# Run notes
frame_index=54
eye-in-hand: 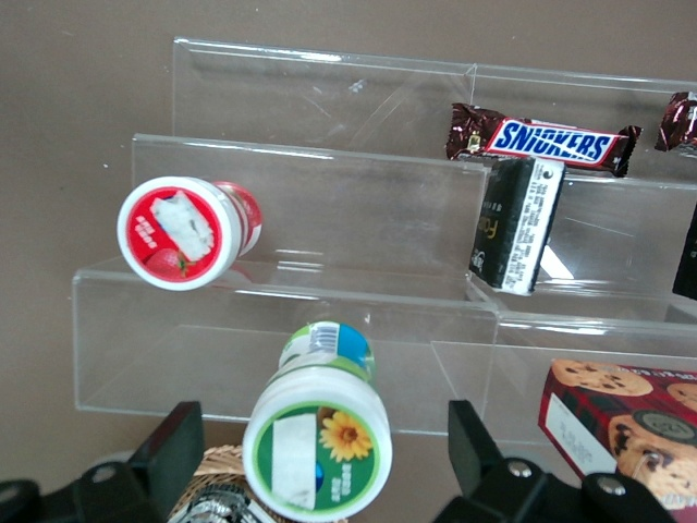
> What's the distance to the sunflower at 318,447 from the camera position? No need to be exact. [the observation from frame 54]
around 15 cm
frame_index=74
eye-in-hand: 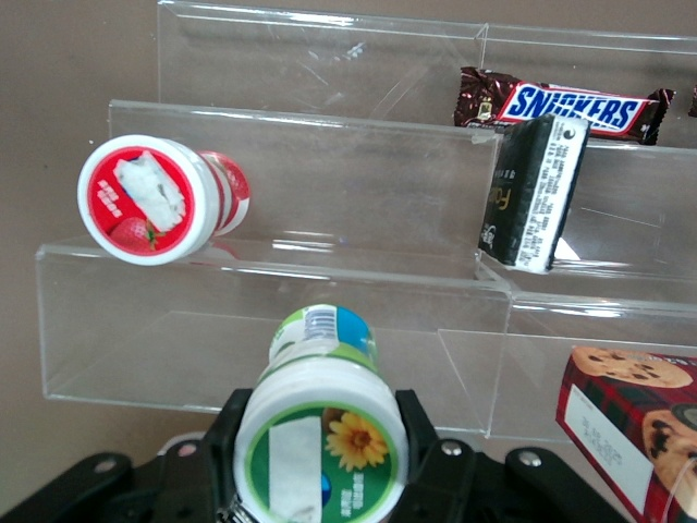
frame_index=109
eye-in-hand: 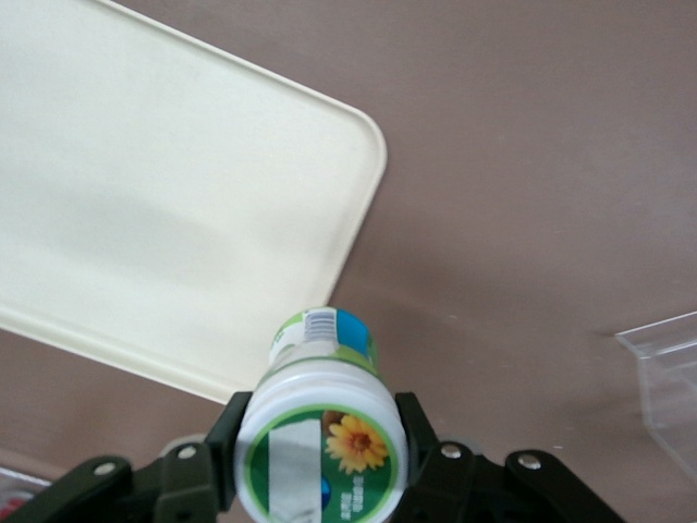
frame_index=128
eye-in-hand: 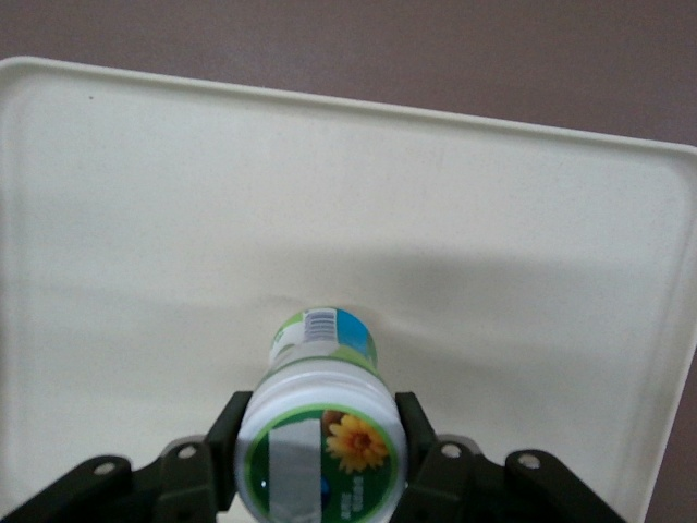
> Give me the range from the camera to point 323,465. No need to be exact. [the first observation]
around 15 cm
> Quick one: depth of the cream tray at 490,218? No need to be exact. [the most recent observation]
around 22 cm
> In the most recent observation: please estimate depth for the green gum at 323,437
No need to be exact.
around 12 cm
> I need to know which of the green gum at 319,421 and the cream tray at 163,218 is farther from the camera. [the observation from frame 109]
the cream tray
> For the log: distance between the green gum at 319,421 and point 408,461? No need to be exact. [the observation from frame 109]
around 3 cm
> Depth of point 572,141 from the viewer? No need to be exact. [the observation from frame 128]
around 21 cm
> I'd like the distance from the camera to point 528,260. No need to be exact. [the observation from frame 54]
around 23 cm
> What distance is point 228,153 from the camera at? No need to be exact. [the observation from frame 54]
around 27 cm
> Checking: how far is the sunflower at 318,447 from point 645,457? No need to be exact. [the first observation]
around 12 cm
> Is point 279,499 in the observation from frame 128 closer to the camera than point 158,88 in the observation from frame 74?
yes
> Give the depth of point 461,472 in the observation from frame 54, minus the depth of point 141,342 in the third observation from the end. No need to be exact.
-10 cm
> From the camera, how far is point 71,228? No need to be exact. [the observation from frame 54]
around 36 cm
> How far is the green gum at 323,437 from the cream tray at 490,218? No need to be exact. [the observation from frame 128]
around 15 cm
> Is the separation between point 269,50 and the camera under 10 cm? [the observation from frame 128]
no
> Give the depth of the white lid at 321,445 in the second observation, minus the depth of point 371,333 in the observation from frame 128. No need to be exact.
-11 cm
